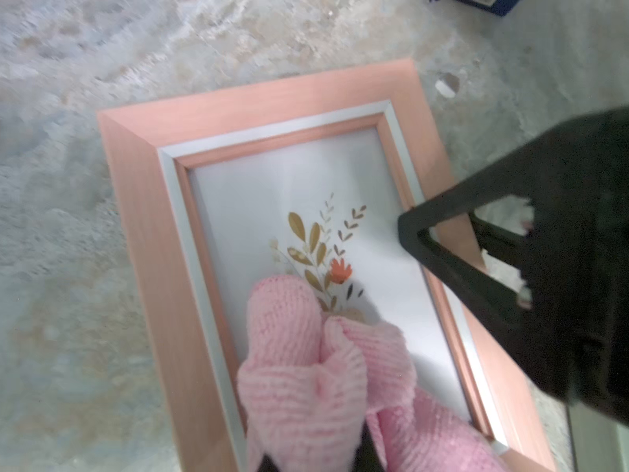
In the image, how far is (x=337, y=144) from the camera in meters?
0.134

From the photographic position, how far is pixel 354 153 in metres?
0.135

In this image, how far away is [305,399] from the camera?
0.061 meters

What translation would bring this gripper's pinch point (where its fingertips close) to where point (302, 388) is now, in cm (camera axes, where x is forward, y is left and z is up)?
(-3.3, 0.4, 1.8)

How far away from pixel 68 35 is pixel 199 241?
4.71 inches

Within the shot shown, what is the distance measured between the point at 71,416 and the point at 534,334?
6.43 inches

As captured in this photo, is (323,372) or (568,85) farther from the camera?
(568,85)

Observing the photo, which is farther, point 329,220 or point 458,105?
point 458,105

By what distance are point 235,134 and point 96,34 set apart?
9.2cm

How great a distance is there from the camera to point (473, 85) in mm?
165

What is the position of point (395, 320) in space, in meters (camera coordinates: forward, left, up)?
(0.127, -0.039, -0.038)

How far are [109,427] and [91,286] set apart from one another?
5.4 cm

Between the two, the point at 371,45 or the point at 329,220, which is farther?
the point at 371,45

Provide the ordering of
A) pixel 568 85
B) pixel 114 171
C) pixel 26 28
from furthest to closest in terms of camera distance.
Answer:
pixel 568 85
pixel 26 28
pixel 114 171

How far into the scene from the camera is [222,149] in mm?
115

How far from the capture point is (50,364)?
0.107 m

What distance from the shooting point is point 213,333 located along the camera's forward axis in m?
0.106

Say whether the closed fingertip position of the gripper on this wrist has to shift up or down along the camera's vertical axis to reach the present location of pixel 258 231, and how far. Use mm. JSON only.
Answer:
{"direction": "up", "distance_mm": 53}

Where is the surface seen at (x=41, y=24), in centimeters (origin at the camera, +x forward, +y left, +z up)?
(12.9, 13.1, 9.5)

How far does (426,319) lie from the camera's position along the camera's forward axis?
5.07 inches

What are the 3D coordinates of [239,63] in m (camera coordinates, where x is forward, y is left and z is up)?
(0.143, 0.040, 0.086)

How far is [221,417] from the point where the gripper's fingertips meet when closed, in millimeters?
42

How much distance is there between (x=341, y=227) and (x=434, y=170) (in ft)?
0.180

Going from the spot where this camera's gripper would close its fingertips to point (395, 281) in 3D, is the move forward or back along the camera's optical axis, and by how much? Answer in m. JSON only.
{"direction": "forward", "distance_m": 0.034}

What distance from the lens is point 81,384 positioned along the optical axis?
10.7cm

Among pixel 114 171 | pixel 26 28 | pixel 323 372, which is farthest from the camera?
pixel 26 28

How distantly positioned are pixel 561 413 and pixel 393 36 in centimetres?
22.0
